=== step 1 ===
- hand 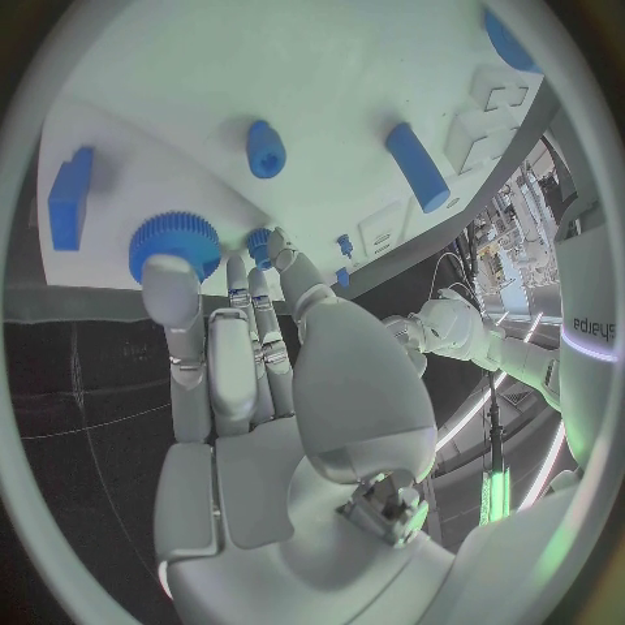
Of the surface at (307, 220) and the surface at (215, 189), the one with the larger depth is the surface at (307, 220).
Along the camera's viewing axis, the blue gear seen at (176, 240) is 7.6 cm out.
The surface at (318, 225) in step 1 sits 14.6 cm from the camera.
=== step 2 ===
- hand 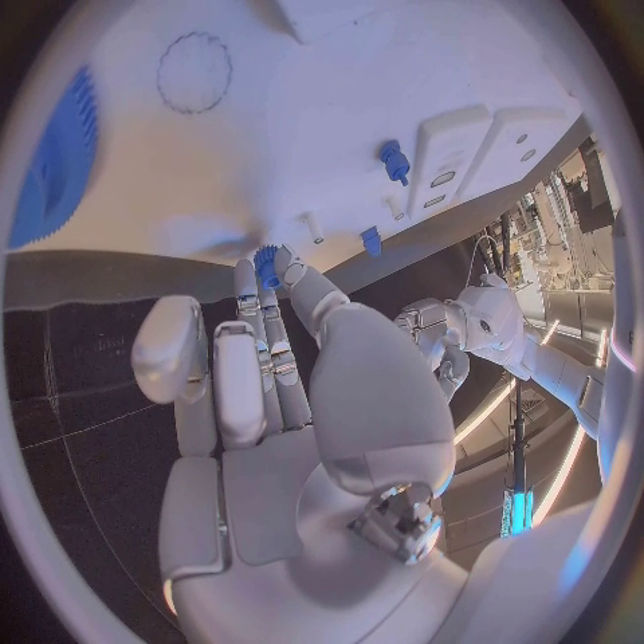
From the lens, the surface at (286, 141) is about 6.5 cm away.
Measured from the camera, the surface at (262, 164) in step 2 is 7.2 cm away.
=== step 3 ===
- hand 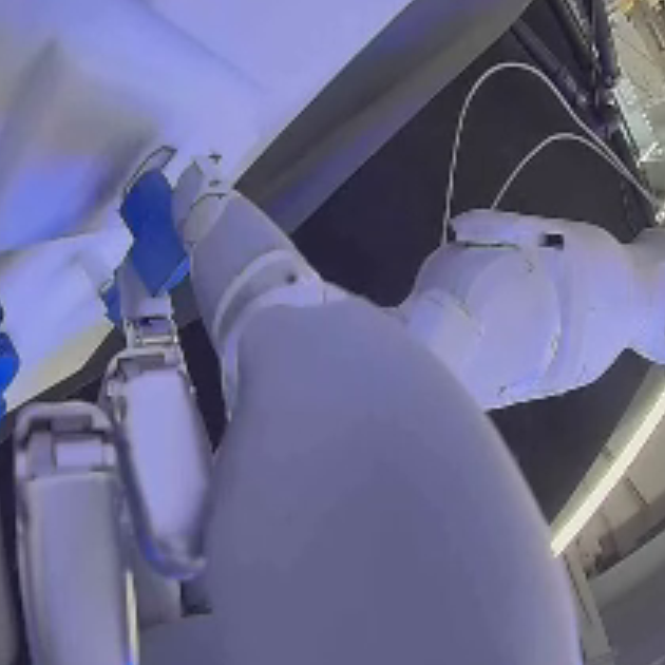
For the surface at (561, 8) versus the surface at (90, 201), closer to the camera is the surface at (90, 201).
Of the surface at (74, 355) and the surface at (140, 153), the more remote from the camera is the surface at (74, 355).
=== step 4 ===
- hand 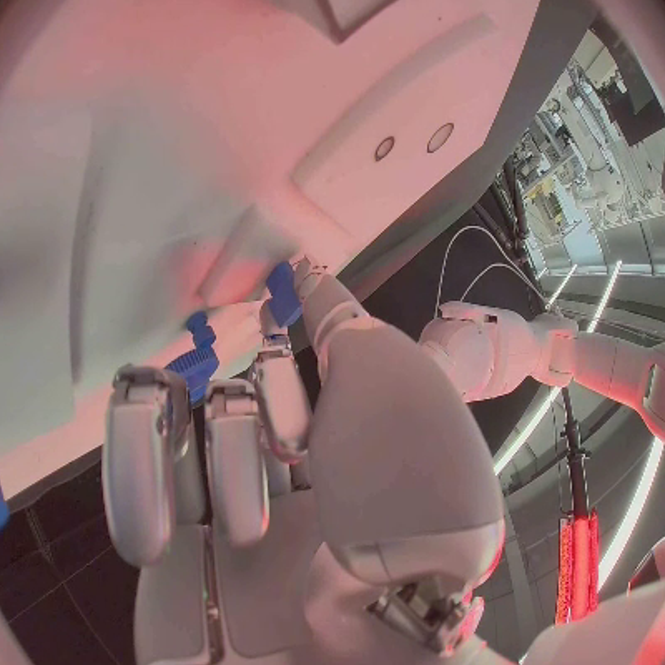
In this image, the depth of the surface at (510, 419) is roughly 108.0 cm.
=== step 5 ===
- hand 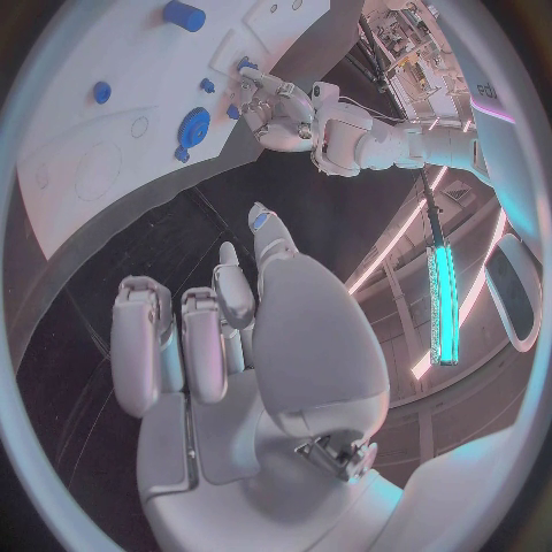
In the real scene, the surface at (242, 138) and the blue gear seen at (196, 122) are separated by 26.5 cm, point to point.
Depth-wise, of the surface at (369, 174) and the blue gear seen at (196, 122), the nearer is the blue gear seen at (196, 122).
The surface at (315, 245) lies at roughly 119.7 cm from the camera.
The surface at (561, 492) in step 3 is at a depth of 126.9 cm.
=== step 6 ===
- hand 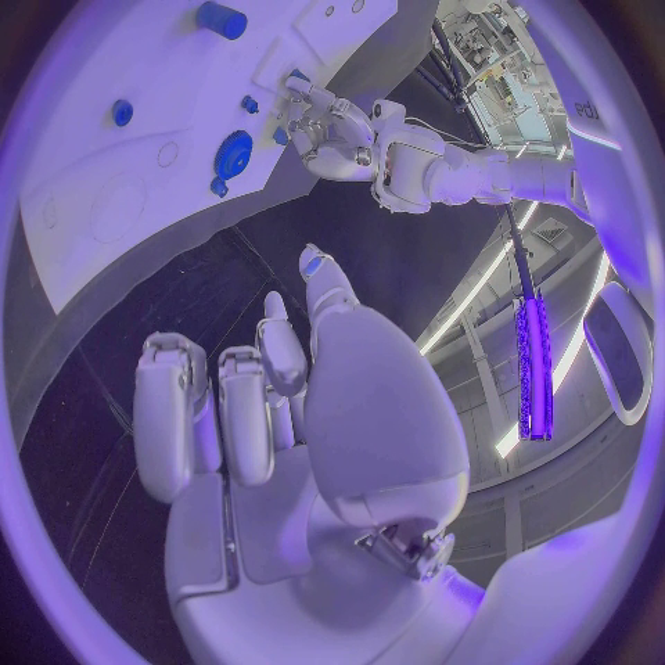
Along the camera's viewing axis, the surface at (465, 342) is 254.9 cm out.
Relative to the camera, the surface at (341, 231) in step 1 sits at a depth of 17.5 cm.
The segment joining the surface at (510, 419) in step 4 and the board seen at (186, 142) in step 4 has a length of 159.6 cm.
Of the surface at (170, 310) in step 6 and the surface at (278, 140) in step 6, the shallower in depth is the surface at (278, 140) in step 6.
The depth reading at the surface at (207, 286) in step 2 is 16.5 cm.
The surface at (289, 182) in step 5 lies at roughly 98.7 cm from the camera.
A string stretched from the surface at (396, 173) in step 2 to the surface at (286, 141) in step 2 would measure 6.5 cm.
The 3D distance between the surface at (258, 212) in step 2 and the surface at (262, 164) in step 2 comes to 3.3 cm.
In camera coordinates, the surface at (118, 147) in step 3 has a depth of 10.7 cm.
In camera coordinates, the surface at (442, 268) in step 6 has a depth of 115.2 cm.
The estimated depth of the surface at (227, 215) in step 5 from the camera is 86.5 cm.
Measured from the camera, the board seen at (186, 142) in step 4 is 4.5 cm away.
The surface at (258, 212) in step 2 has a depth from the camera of 10.3 cm.
